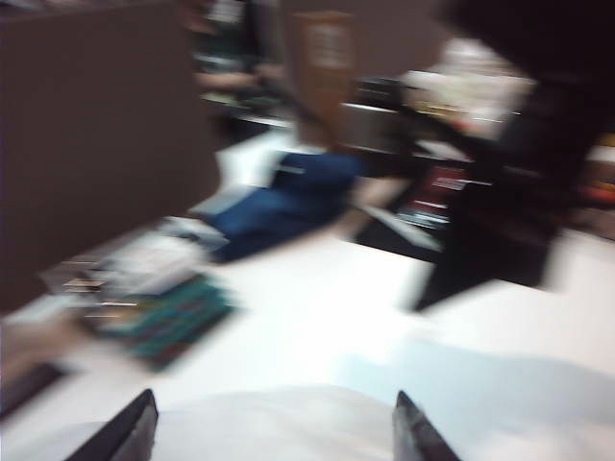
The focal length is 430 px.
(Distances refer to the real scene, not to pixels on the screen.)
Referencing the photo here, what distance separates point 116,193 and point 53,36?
20.9 centimetres

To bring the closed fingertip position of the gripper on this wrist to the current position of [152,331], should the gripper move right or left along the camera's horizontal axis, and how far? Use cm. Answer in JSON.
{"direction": "left", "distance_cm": 17.2}

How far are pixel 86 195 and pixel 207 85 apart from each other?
0.860 feet

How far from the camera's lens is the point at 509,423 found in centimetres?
38.2

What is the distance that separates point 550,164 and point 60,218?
0.564m

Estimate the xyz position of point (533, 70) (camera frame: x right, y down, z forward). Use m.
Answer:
(0.118, -0.087, 0.237)

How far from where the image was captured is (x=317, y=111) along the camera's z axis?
75.6 cm

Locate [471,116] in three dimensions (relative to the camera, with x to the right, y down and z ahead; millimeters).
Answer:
(357, -264, 1006)

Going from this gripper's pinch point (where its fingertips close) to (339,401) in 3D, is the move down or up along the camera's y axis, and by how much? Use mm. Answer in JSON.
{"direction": "down", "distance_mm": 125}

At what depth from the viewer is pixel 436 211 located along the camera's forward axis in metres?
0.709

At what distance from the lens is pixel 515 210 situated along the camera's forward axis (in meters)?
0.239

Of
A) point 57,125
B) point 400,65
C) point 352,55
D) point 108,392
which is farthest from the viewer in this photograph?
point 400,65

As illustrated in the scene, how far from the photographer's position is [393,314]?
516 mm

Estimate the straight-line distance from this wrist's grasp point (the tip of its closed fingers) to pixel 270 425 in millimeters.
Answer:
342

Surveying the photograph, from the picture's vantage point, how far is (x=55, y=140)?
539 millimetres

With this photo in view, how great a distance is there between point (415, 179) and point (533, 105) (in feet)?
1.938

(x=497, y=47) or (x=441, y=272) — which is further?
(x=441, y=272)

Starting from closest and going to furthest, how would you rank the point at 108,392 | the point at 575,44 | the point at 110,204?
the point at 575,44 < the point at 108,392 < the point at 110,204

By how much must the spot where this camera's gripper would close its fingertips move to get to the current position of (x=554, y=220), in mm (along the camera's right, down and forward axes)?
(136, -44, 138)

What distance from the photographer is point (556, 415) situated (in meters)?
0.383

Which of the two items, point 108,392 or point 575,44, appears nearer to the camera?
point 575,44

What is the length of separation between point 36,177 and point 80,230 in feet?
0.302

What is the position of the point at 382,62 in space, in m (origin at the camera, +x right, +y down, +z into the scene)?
(0.159, -0.399, 1.033)

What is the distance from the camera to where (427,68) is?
43.06 inches

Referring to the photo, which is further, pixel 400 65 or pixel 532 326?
pixel 400 65

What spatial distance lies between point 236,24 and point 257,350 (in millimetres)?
1780

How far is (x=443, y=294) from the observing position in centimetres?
27.3
